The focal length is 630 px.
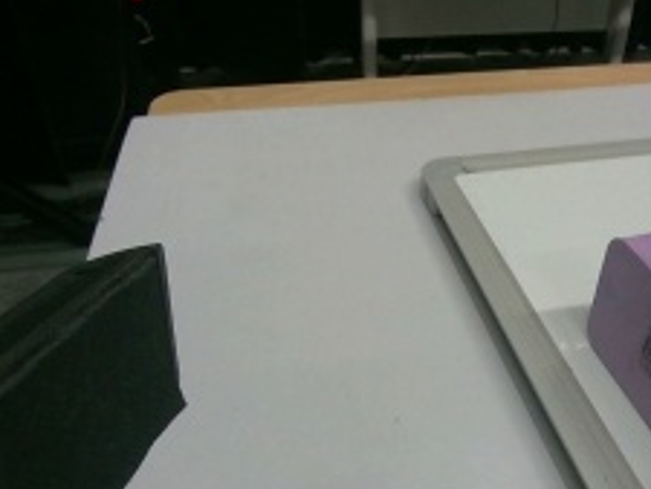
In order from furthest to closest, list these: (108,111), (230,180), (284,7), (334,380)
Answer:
(284,7) > (108,111) > (230,180) > (334,380)

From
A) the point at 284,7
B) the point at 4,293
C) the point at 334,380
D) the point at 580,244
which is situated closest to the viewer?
the point at 334,380

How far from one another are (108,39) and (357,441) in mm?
1365

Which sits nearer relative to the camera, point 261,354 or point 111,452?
point 111,452

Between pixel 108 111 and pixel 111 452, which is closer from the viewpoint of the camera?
pixel 111 452

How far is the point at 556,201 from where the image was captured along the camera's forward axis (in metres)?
0.313

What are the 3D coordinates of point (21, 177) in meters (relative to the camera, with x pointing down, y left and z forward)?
(-0.152, 0.685, 1.557)

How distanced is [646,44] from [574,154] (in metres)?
2.309

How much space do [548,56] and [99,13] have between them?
48.65 inches

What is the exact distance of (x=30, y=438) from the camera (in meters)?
0.065

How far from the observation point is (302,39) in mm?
1772

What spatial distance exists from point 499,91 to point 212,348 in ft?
1.144

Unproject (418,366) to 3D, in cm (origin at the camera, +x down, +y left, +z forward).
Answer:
(4.7, -3.6, 23.8)

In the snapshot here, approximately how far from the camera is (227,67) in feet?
6.029

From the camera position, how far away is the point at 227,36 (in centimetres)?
178.5

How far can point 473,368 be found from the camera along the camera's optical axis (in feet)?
0.769

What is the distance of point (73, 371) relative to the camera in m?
0.071

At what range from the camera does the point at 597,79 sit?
1.688 ft

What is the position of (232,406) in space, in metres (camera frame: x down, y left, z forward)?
(0.058, 0.032, 0.231)

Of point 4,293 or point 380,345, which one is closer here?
point 380,345

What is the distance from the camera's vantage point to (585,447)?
0.190m

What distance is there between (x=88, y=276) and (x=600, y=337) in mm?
191

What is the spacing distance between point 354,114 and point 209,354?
0.231 m
